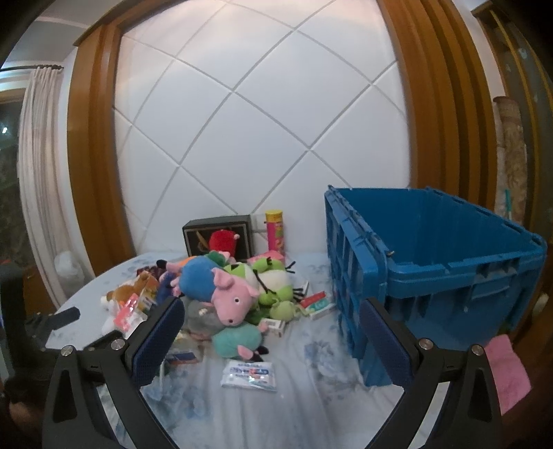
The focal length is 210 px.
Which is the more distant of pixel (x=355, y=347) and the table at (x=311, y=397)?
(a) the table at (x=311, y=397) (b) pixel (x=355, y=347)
a
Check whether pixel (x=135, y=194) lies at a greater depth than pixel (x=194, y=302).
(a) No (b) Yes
b
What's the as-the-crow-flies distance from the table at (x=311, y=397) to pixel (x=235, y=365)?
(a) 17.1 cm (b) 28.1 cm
a
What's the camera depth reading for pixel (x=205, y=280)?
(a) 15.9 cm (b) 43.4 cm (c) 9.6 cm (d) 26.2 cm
b
